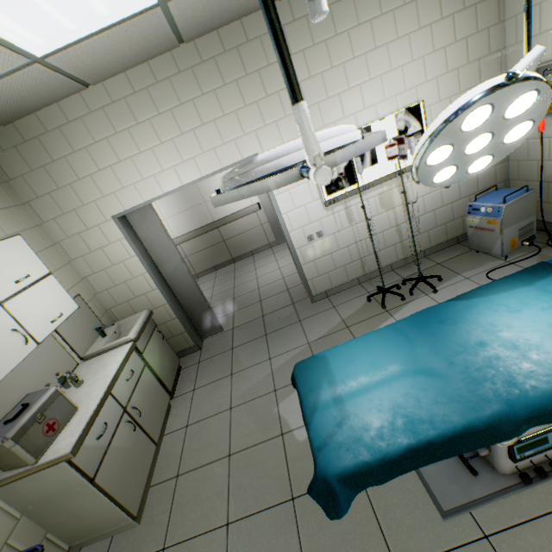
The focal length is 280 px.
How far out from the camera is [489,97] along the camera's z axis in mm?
1179

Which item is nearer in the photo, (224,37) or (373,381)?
(373,381)

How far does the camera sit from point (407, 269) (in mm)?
3850

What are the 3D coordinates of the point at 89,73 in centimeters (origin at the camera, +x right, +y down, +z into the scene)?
(-168, -182, 249)

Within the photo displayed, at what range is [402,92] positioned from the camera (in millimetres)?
3125

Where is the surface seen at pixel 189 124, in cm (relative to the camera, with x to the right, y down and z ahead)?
(-94, -163, 298)

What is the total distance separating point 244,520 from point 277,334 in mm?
2000

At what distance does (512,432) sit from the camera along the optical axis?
1.12 meters

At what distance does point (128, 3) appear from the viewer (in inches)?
72.9

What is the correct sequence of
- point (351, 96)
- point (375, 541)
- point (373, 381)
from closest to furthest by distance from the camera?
point (373, 381), point (375, 541), point (351, 96)

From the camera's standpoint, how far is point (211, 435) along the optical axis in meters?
2.67

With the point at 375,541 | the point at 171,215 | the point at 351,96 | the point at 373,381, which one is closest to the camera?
the point at 373,381

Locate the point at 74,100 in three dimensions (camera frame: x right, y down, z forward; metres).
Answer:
(-2.03, -1.76, 2.78)

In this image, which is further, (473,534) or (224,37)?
(224,37)

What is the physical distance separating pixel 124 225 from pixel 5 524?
2718mm

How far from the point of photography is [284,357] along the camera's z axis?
3242 mm

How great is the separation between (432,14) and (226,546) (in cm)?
506

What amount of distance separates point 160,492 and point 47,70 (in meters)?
3.57

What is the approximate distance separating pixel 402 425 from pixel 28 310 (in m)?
2.67

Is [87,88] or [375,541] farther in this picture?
[87,88]

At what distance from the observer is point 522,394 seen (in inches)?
45.1

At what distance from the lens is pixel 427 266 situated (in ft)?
12.2

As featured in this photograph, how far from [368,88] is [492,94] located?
232 centimetres
